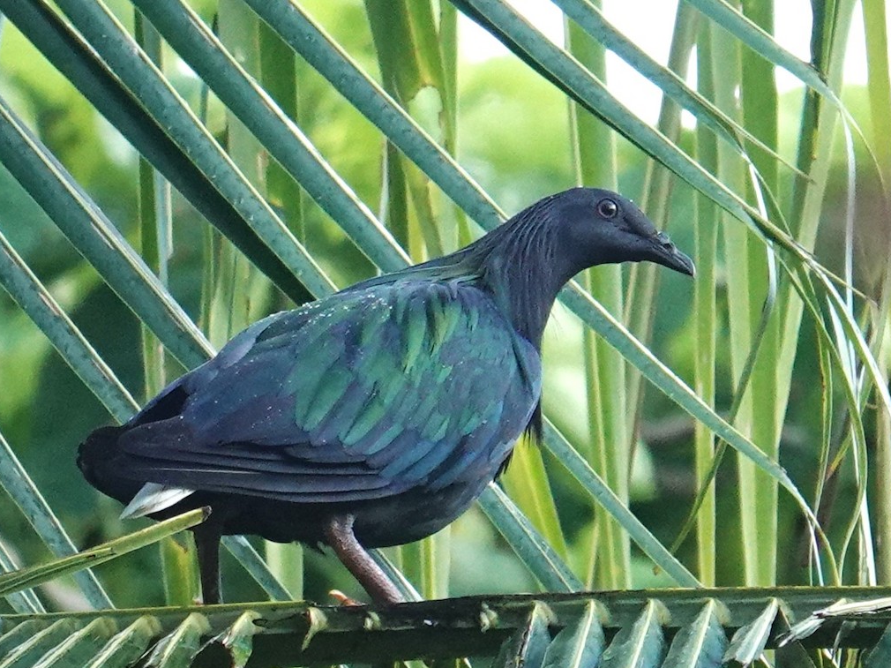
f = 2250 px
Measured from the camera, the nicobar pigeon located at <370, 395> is 47 in away.
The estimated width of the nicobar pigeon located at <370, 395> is 5 in.
